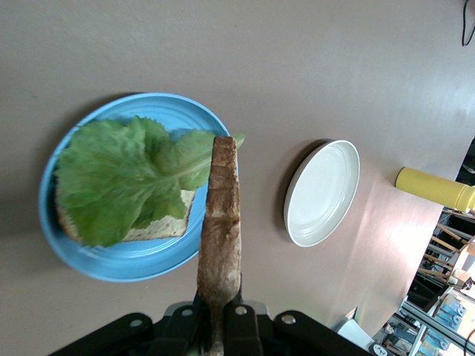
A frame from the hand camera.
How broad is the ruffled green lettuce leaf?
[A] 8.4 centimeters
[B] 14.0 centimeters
[B]
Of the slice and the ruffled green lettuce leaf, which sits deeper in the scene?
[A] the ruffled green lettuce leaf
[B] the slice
[A]
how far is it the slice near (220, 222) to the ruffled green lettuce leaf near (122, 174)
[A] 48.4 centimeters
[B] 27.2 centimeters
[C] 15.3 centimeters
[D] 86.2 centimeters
[C]
